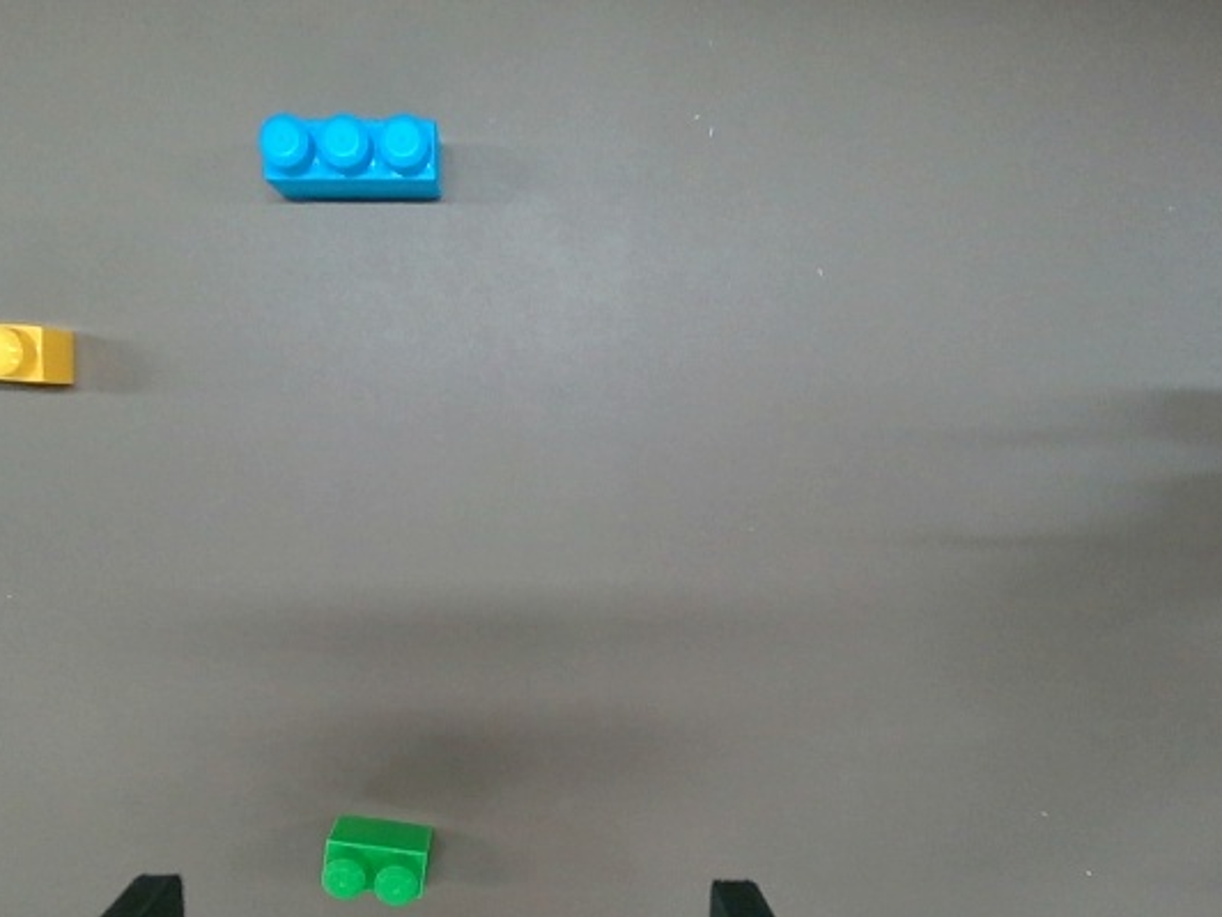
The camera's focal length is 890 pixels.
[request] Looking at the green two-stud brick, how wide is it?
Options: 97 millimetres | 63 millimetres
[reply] 63 millimetres
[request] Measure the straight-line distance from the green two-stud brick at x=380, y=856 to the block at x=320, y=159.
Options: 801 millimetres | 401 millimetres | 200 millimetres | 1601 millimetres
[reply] 401 millimetres
